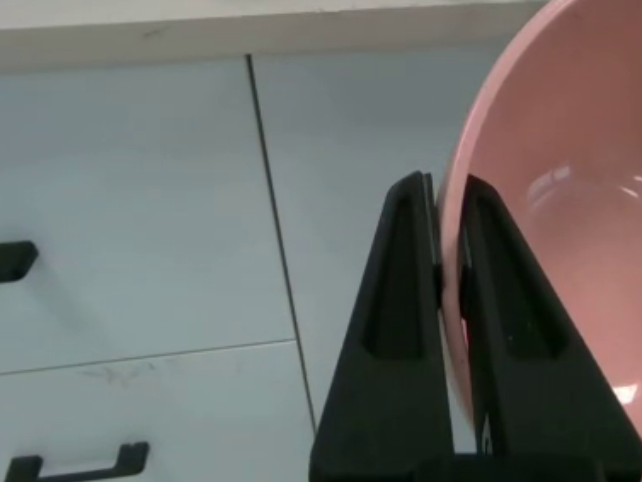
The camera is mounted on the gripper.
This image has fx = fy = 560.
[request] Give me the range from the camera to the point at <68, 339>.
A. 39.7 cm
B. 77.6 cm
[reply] A
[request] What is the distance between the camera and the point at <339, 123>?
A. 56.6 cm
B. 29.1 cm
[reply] B
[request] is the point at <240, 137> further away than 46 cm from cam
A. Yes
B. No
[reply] B
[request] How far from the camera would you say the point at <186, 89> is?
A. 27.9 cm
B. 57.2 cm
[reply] A
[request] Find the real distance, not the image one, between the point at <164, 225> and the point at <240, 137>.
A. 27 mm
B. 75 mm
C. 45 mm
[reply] B
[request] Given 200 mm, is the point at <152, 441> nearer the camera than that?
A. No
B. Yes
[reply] A
